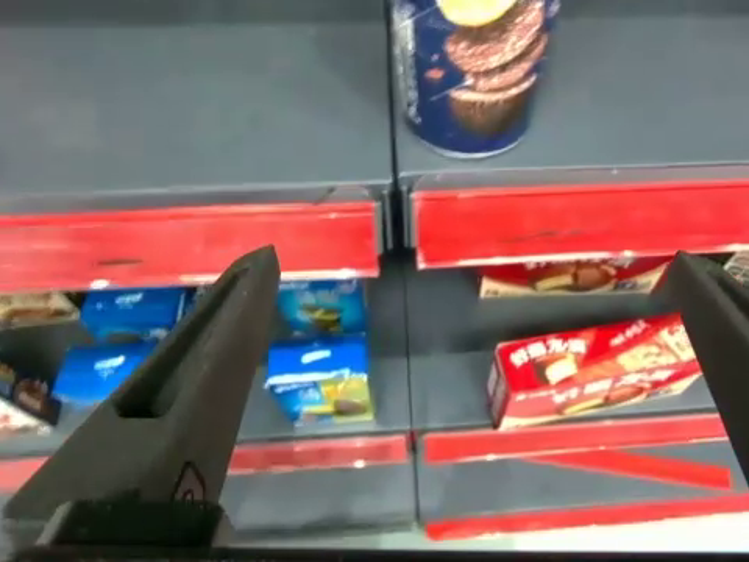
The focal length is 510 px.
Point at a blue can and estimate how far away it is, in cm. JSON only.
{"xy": [468, 41], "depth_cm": 20.8}
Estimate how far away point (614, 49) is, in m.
0.301
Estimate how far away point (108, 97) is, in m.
0.269
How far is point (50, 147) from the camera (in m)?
0.251
